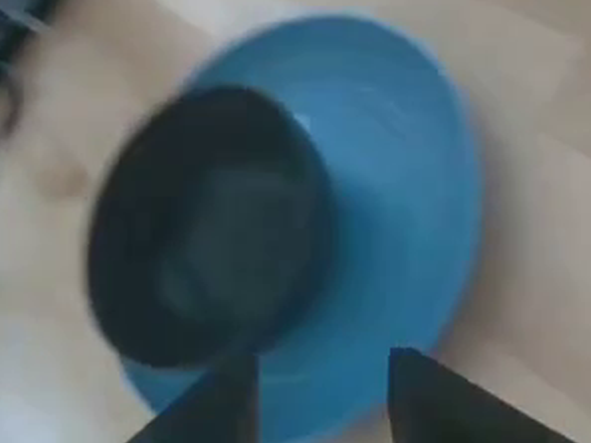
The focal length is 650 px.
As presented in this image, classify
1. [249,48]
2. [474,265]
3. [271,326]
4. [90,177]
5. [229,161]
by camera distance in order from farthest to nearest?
[90,177]
[249,48]
[229,161]
[474,265]
[271,326]

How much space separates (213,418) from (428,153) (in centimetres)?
28.4

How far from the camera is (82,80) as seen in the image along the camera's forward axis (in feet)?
1.87

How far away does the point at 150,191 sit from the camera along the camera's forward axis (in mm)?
373

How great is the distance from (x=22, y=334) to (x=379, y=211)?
32.7 centimetres

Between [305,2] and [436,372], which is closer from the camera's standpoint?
[436,372]

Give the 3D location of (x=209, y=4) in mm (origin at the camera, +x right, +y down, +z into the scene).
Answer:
(-65, -163, 500)

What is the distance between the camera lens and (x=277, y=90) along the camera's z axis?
41.7cm

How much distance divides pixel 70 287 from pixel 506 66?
0.35 m

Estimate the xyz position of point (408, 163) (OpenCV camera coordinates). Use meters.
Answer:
(0.060, -0.030, 0.349)

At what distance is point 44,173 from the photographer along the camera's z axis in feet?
1.84

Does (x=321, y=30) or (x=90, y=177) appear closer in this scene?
(x=321, y=30)

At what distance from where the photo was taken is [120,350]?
327mm

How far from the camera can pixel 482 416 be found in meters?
0.08

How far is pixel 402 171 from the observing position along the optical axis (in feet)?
1.15

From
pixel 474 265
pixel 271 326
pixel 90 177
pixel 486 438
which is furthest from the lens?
pixel 90 177

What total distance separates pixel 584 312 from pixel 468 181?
3.08 inches

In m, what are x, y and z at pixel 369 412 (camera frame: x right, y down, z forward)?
(0.038, 0.098, 0.327)

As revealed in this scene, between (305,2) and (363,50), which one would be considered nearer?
(363,50)

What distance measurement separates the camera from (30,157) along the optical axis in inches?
23.01

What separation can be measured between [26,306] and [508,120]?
397mm

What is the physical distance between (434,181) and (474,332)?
0.08 meters

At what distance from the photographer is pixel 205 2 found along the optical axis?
50.2cm
